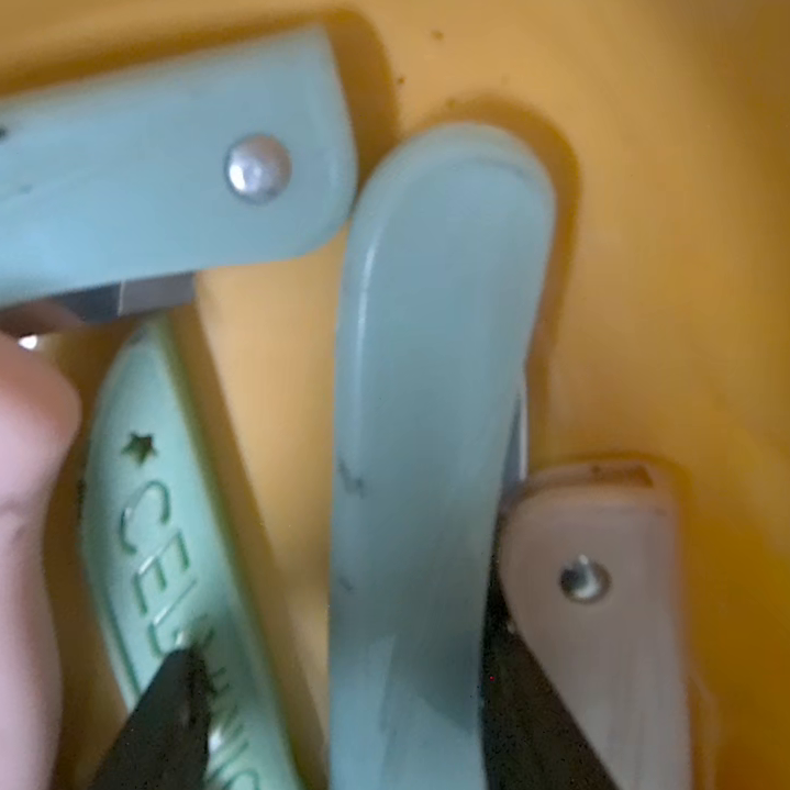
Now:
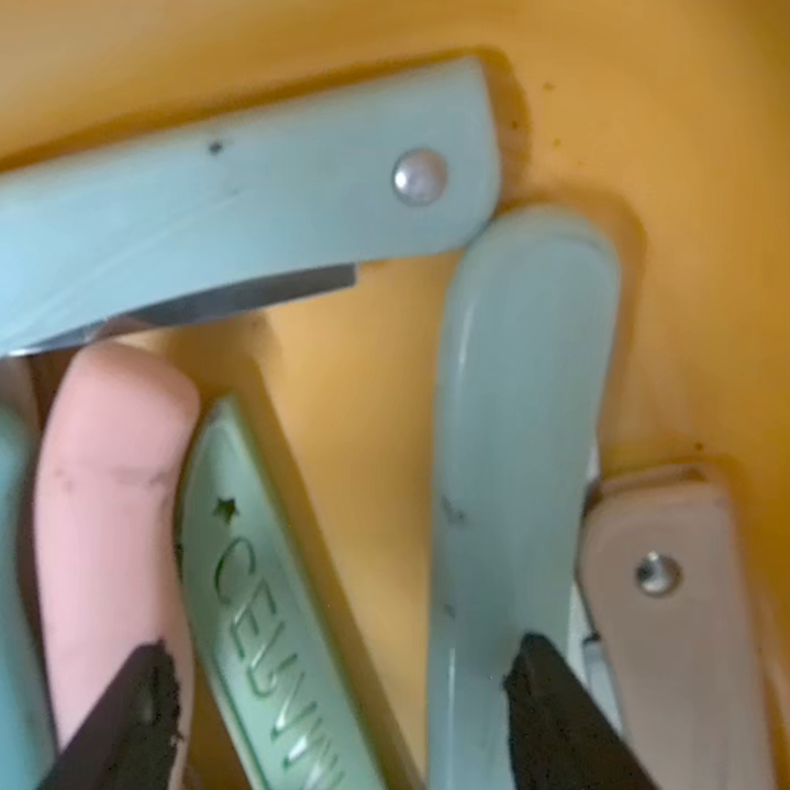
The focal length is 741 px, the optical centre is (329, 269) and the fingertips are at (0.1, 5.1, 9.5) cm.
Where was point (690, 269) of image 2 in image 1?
[605, 247]
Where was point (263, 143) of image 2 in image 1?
[59, 129]
